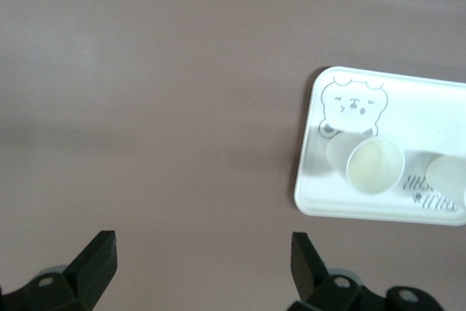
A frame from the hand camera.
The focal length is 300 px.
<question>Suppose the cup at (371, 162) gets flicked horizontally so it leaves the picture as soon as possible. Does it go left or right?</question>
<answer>Right.</answer>
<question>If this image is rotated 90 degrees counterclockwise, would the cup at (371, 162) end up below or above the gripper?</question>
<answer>Above.</answer>
